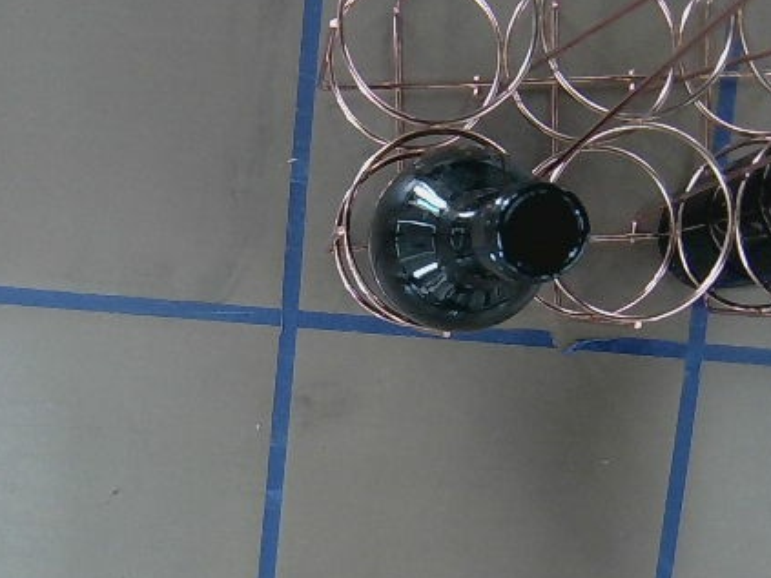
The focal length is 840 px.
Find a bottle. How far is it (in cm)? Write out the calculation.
Pixel: (463, 192)
Edges: (425, 326), (510, 170)
Size in pixels = sqrt((510 - 425)^2 + (326 - 170)^2) = 178 px
Actual size: about 6.6 cm
Distance = focal length * actual size / size in pixels = 840 * 6.6 / 178 = 31.1 cm
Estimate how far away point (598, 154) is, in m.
0.476
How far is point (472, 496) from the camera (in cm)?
49.7
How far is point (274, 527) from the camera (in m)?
0.497
